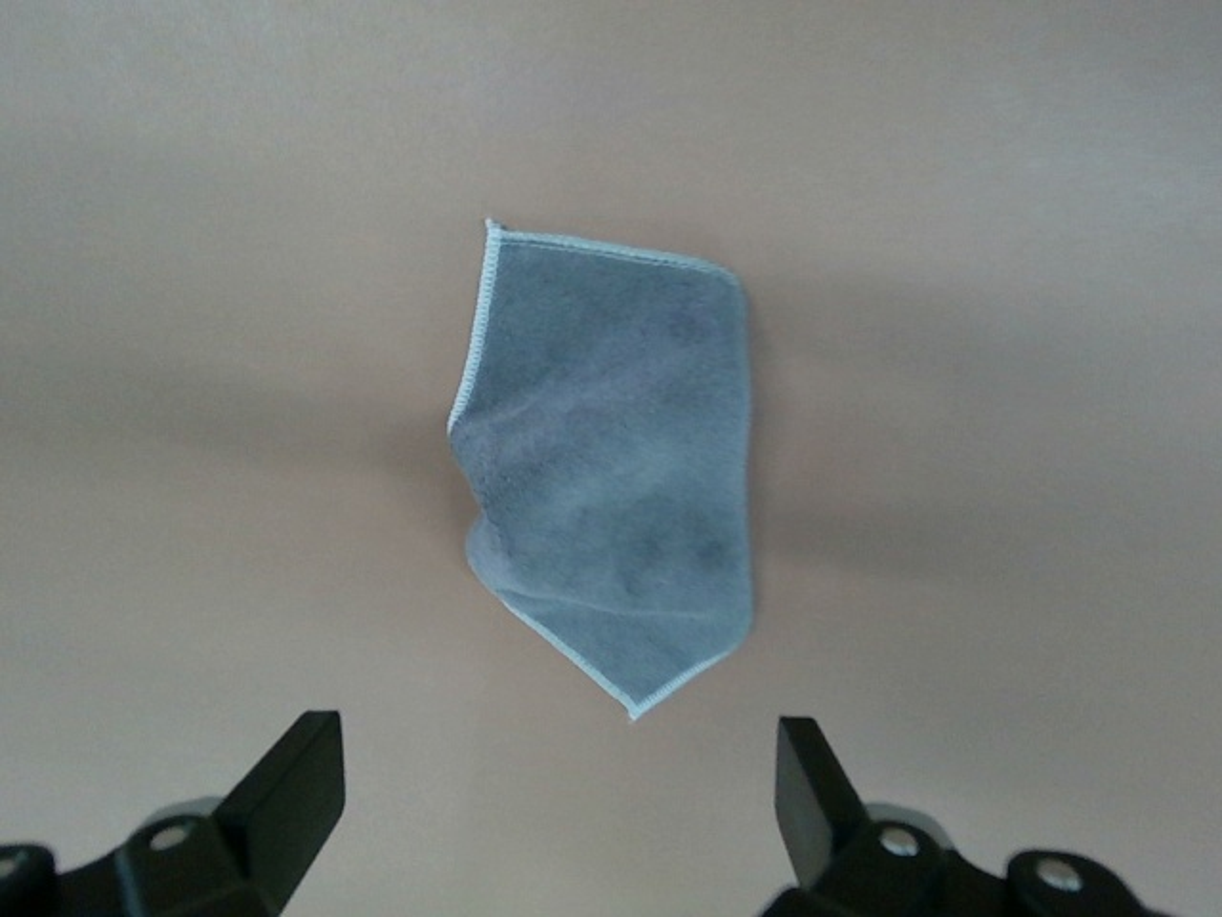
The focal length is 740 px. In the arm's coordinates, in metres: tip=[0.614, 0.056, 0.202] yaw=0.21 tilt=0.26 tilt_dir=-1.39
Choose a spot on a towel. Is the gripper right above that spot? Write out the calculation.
Towel: at (600, 415)
Going straight down, the gripper lands at: (590, 445)
Offset right in the picture ≈ 0.005 m
Offset up in the picture ≈ 0.013 m
Picture right, in the arm's axes = (cos(yaw), sin(yaw)) = (cos(0.21), sin(0.21)) = (0.978, 0.208)
Picture up, in the arm's axes = (-sin(yaw), cos(yaw)) = (-0.208, 0.978)
Move = offset right · picture right + offset up · picture up = 0.005 · (0.978, 0.208) + 0.013 · (-0.208, 0.978) = (0.002, 0.014) m
New position = tip + move = (0.614, 0.056) + (0.002, 0.014) = (0.616, 0.070) m
Distance to move = √(0.002² + 0.014²) = 0.014 m
Lined up (within 0.02 m)? 0.014 < 0.02, so yes
